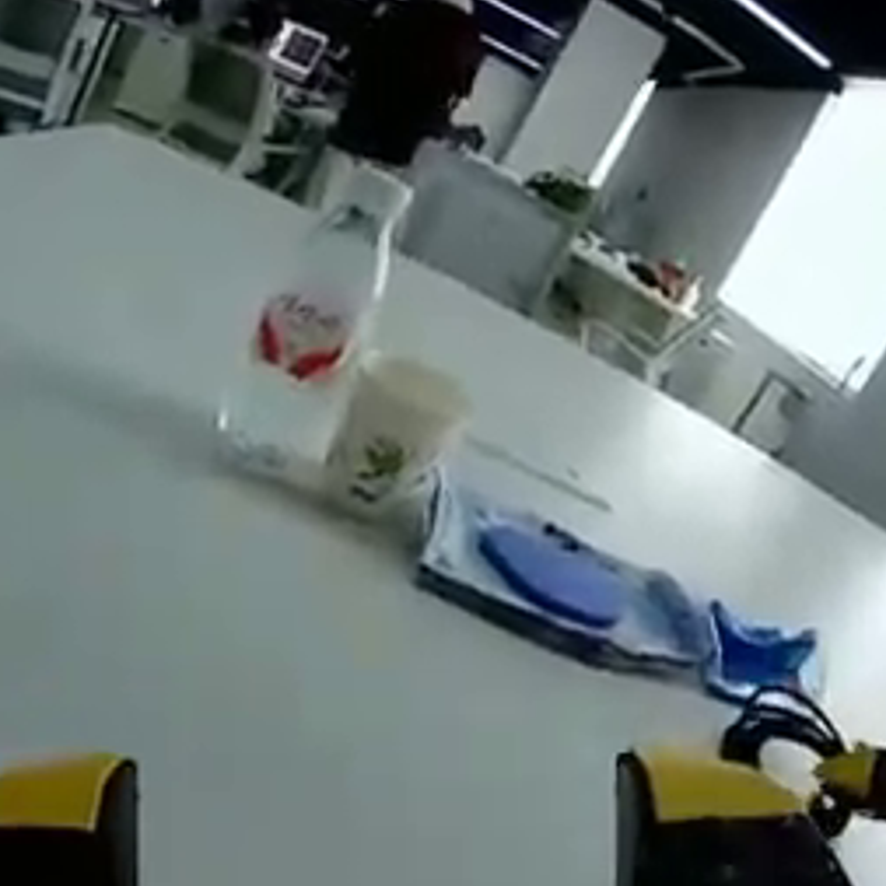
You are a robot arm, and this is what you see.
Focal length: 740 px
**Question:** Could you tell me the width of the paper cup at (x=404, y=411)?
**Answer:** 57 mm

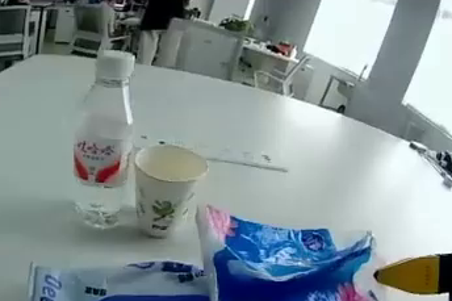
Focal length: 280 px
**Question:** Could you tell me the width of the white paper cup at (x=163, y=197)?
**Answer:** 54 mm

